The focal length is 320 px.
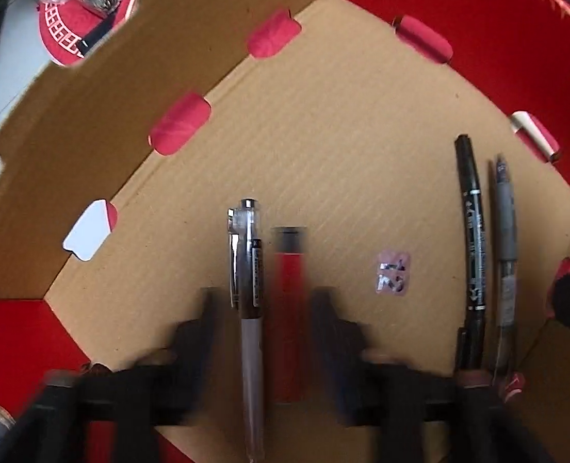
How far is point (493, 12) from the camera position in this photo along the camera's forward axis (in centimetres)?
10.2

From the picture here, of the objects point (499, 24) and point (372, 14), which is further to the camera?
point (372, 14)

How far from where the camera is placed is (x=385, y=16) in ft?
0.52

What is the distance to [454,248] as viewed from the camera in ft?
0.47

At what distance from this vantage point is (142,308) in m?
0.15

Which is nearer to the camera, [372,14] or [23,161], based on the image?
[23,161]

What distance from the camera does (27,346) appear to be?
0.11 meters

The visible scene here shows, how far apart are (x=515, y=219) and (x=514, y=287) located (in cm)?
3.4

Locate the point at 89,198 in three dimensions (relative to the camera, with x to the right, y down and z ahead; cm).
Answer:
(-10.1, -1.6, 14.1)

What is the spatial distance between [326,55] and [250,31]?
0.151 feet

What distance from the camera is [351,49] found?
162 mm

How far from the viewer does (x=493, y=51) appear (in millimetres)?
124

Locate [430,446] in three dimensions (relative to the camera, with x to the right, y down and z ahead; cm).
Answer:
(8.1, 11.8, 13.1)

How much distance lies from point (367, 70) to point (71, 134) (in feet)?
0.51

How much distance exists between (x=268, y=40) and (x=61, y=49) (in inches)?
12.56

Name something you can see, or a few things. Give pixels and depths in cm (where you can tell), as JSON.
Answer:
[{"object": "grey pen", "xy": [504, 237], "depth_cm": 13.1}, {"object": "red marker", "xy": [289, 309], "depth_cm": 13.7}, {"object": "small sticker", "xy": [393, 273], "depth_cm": 14.5}, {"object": "clear pen", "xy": [247, 304]}, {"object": "black marker", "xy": [471, 237], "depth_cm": 13.8}, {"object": "cardboard box", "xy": [151, 82], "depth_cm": 12.3}]

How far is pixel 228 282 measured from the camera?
0.15 metres

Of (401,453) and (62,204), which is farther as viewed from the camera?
(62,204)
